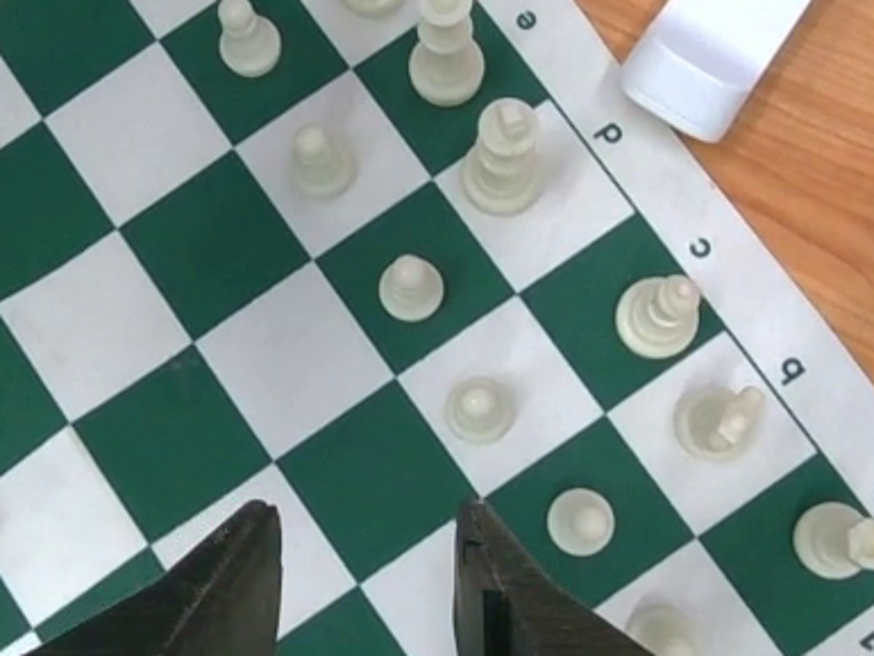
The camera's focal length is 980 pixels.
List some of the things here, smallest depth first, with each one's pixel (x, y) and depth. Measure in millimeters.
white chess piece: [477, 409]; 223 mm
white chess piece: [502, 171]; 223 mm
white chess piece: [654, 318]; 226 mm
white chess piece: [713, 423]; 228 mm
white chess piece: [412, 289]; 230 mm
white chess piece: [580, 520]; 233 mm
white chess piece: [323, 166]; 238 mm

